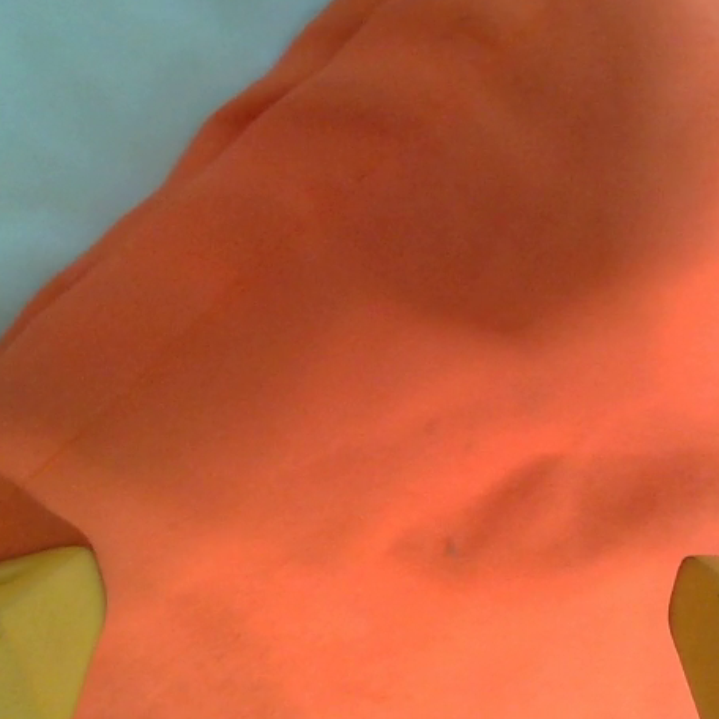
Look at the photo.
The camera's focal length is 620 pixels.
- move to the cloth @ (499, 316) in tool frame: 0.8 in right, 1.2 in up and 1.4 in forward.
